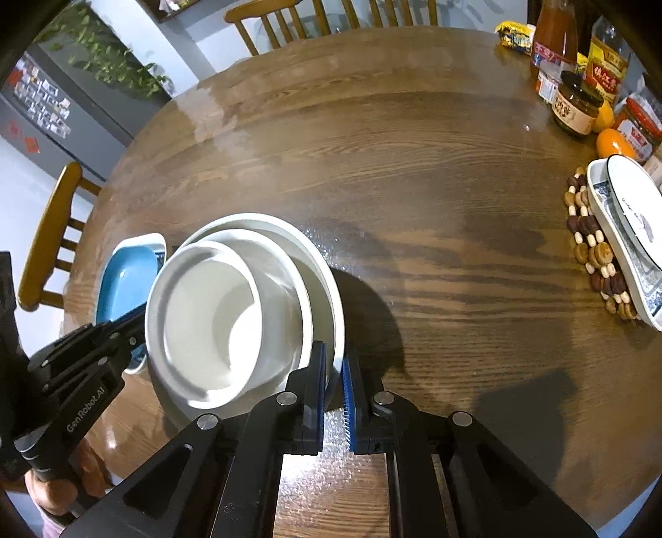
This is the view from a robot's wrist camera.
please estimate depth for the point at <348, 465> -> 5.4 inches
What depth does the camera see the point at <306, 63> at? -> 12.1 inches
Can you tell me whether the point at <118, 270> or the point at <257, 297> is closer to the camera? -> the point at <257, 297>
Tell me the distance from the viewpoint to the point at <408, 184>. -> 7.4 inches
